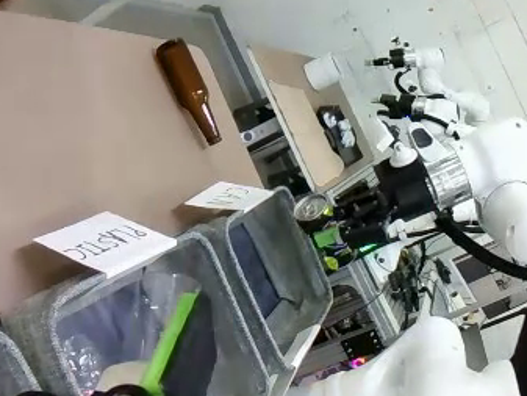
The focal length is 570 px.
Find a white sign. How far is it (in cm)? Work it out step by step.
Position in the image: (224, 196)
Edge pixels: (198, 194), (265, 198)
Span in pixels = √((265 − 198)² + (198 − 194)²) = 67 px
Physical span ≈ 10.1 cm
Distance = focal length × physical span / span in pixels = 570 × 10.1 / 67 = 85.9 cm
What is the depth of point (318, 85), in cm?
251.9
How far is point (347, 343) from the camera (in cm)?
219.2
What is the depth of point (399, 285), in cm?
224.2
